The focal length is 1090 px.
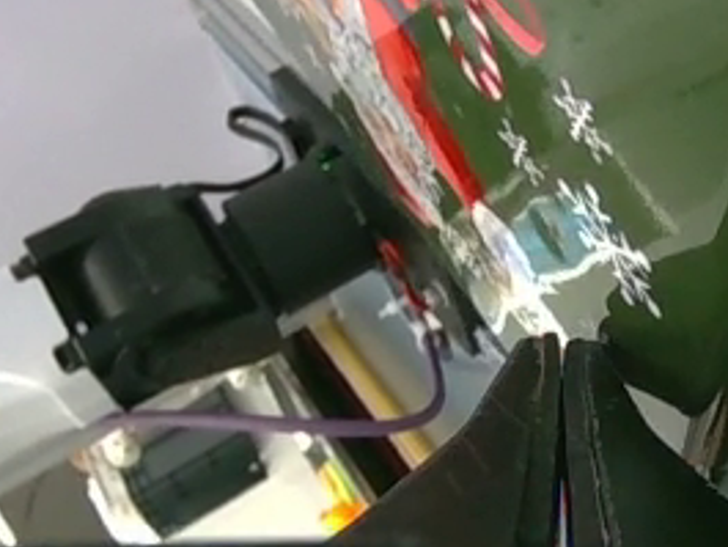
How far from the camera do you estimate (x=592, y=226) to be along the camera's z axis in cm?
11.7

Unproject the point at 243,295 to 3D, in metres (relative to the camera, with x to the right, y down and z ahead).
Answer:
(-0.050, 0.009, 0.490)

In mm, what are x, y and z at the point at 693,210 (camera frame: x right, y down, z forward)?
(28, -5, 90)

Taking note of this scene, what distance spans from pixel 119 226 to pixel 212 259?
0.136 ft

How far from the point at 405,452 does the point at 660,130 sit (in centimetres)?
71.2

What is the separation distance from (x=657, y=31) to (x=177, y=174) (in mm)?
763

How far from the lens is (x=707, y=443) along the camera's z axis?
0.117 metres

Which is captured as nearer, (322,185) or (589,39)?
(589,39)

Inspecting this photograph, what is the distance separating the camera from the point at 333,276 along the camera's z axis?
513 millimetres

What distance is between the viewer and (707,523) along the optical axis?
8.1 cm

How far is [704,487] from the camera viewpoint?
8.9 centimetres

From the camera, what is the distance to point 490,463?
0.318 ft

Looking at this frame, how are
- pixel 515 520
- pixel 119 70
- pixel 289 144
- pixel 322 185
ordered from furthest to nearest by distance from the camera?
pixel 119 70 → pixel 289 144 → pixel 322 185 → pixel 515 520

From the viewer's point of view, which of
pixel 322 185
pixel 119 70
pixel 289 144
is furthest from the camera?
pixel 119 70

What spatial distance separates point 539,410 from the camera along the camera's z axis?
112 millimetres

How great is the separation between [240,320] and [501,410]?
38.3 cm

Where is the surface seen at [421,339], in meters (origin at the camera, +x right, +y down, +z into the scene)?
(0.033, 0.036, 0.596)

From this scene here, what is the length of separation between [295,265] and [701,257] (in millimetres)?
411

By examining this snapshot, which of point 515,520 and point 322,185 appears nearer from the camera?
point 515,520

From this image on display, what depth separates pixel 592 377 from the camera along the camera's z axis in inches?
4.75

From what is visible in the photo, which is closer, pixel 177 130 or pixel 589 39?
pixel 589 39

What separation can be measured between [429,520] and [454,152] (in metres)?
0.080

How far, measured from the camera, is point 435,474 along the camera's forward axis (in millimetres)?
97
